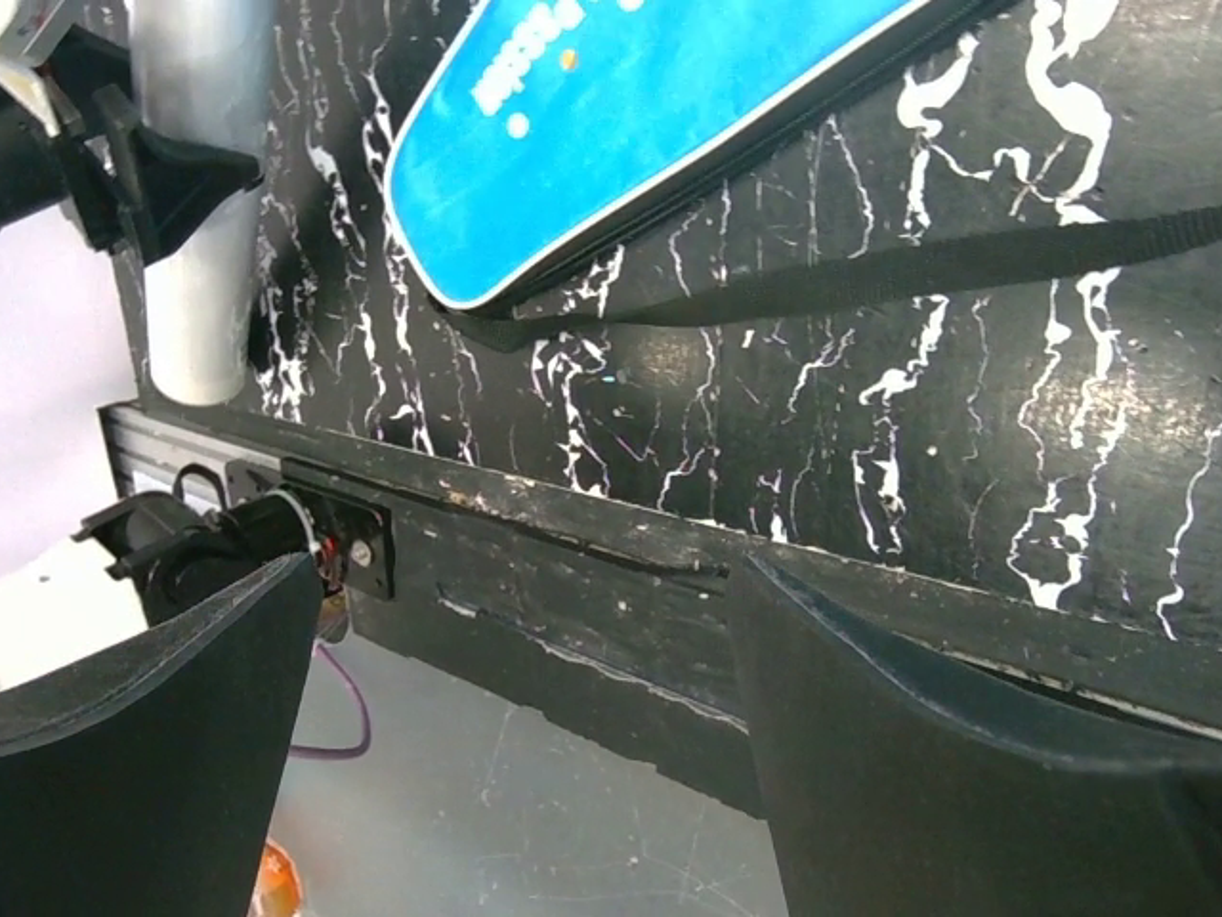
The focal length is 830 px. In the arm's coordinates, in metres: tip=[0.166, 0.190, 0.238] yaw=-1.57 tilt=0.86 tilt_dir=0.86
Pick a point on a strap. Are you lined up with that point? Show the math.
Strap: at (1043, 253)
Spot straight below the gripper: (923, 369)
Gap right in the picture: about 0.032 m
Gap up in the picture: about 0.044 m
Picture right, in the arm's axes = (cos(yaw), sin(yaw)) = (cos(-1.57), sin(-1.57)) = (0.001, -1.000)
Picture up, in the arm's axes = (-sin(yaw), cos(yaw)) = (1.000, 0.001)
Move = gap right * picture right + gap up * picture up = 0.032 * (0.001, -1.000) + 0.044 * (1.000, 0.001) = (0.044, -0.032) m
Target = tip + move = (0.166, 0.190) + (0.044, -0.032) = (0.210, 0.158) m
Distance to move = sqrt(0.044^2 + (-0.032)^2) = 0.054 m
Lined up (within 0.02 m)? 0.054 >= 0.02, so no
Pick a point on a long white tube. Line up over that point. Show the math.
Long white tube: at (199, 39)
Spot straight below the gripper: (923, 369)
Gap right in the picture: about -0.299 m
Gap up in the picture: about 0.125 m
Picture right, in the arm's axes = (cos(yaw), sin(yaw)) = (cos(-1.57), sin(-1.57)) = (0.001, -1.000)
Picture up, in the arm's axes = (-sin(yaw), cos(yaw)) = (1.000, 0.001)
Move = gap right * picture right + gap up * picture up = -0.299 * (0.001, -1.000) + 0.125 * (1.000, 0.001) = (0.125, 0.299) m
Target = tip + move = (0.166, 0.190) + (0.125, 0.299) = (0.291, 0.489) m
Distance to move = sqrt(0.125^2 + 0.299^2) = 0.324 m
Lined up already (within 0.02 m)? 0.324 >= 0.02, so no
